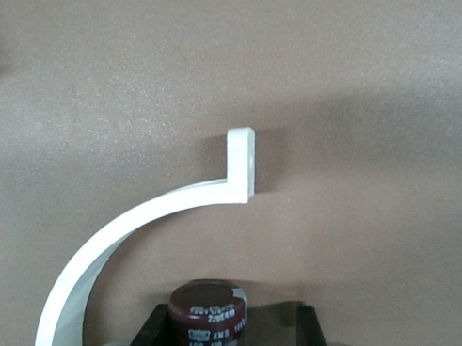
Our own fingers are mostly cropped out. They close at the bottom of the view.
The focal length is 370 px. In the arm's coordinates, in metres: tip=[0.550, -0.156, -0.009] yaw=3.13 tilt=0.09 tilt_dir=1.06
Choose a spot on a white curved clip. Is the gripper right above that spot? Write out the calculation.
White curved clip: pixel (58, 339)
Going straight down, the gripper lands at: (234, 336)
Offset right in the image: about -0.067 m
Offset up in the image: about 0.010 m
Image right, in the arm's axes = (cos(yaw), sin(yaw)) = (cos(3.13), sin(3.13)) = (-1.000, 0.012)
Image up, in the arm's axes = (-sin(yaw), cos(yaw)) = (-0.012, -1.000)
Move = offset right * image right + offset up * image up = -0.067 * (-1.000, 0.012) + 0.010 * (-0.012, -1.000) = (0.067, -0.011) m
Goal = tip + move = (0.550, -0.156) + (0.067, -0.011) = (0.617, -0.167) m
Distance to move = sqrt(0.067^2 + (-0.011)^2) = 0.068 m
Lined up (within 0.02 m)? 0.068 >= 0.02, so no
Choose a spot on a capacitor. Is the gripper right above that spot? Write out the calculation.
Capacitor: pixel (207, 307)
Going straight down, the gripper lands at: (234, 336)
Offset right in the image: about -0.006 m
Offset up in the image: about 0.027 m
Image right, in the arm's axes = (cos(yaw), sin(yaw)) = (cos(3.13), sin(3.13)) = (-1.000, 0.012)
Image up, in the arm's axes = (-sin(yaw), cos(yaw)) = (-0.012, -1.000)
Move = offset right * image right + offset up * image up = -0.006 * (-1.000, 0.012) + 0.027 * (-0.012, -1.000) = (0.006, -0.027) m
Goal = tip + move = (0.550, -0.156) + (0.006, -0.027) = (0.556, -0.183) m
Distance to move = sqrt(0.006^2 + (-0.027)^2) = 0.028 m
Lined up (within 0.02 m)? 0.028 >= 0.02, so no
